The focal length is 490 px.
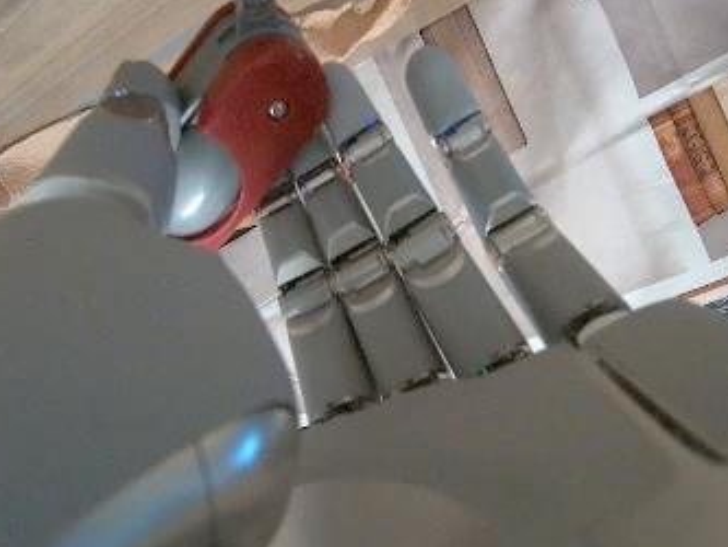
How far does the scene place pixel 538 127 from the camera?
49.1cm

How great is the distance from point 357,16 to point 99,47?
163 mm

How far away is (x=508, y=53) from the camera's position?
1.593ft

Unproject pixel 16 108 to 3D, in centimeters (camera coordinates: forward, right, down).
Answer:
(28.0, -20.7, -9.1)

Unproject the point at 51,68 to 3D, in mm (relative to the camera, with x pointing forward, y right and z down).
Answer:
(254, -169, -102)

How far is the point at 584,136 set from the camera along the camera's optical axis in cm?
48.1

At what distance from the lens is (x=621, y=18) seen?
0.45m

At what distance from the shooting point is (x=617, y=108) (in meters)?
0.47

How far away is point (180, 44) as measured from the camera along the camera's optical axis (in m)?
0.29

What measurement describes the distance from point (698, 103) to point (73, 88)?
1.677ft

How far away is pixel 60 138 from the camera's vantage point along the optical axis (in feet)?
1.10

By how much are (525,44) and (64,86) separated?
0.41 meters

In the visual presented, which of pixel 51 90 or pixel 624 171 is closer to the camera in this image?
pixel 51 90

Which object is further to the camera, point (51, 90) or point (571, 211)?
point (571, 211)

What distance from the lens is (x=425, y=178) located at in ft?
1.76

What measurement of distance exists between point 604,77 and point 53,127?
0.47 metres

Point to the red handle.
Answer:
[254, 101]
